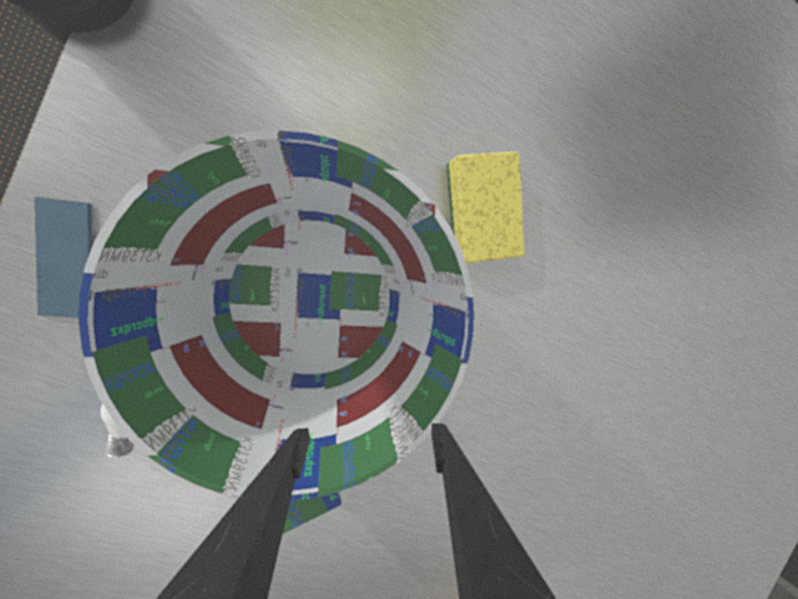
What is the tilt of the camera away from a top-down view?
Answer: 14°.
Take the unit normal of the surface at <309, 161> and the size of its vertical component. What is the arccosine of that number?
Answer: 79°.
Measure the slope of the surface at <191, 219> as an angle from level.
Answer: 77°.
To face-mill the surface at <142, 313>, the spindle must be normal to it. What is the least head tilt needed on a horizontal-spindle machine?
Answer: 12°.
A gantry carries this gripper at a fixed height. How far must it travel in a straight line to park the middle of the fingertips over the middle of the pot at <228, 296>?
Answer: 3.5 cm.
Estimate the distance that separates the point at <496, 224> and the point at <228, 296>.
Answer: 22.9 cm.
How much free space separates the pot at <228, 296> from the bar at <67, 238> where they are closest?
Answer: 8.9 cm.
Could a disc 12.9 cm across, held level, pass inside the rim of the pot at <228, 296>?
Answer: Yes.
